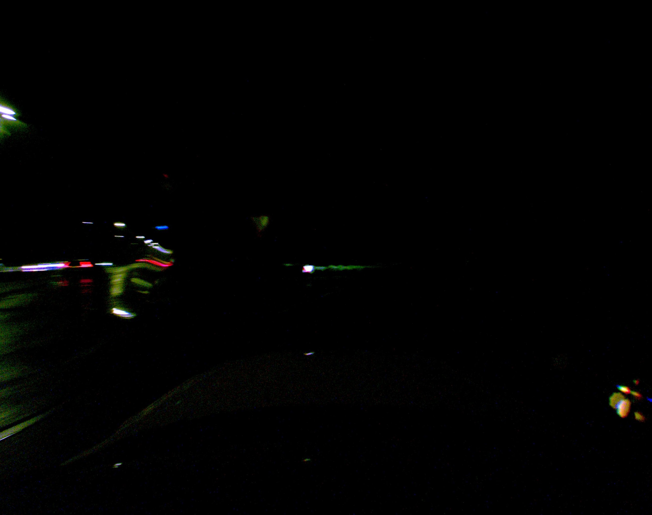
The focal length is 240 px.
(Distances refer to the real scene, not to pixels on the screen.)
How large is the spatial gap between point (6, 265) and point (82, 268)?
7856 mm

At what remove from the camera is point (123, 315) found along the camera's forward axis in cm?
644

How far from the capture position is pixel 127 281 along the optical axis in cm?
541

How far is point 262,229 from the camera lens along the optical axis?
9119 millimetres

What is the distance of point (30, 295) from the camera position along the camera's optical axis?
10.2m

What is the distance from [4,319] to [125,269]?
4.04m

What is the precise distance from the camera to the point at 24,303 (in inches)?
335

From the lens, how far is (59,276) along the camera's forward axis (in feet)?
64.5

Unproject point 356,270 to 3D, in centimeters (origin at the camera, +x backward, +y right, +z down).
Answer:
(-2070, 221, 123)

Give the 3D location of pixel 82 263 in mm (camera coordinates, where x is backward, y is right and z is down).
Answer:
(-20619, -20949, 641)

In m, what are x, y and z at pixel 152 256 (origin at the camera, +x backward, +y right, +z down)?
(-39.17, -28.65, 0.04)

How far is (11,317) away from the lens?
21.4ft

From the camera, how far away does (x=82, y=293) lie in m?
11.0

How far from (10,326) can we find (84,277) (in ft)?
65.7

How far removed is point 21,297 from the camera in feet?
32.1
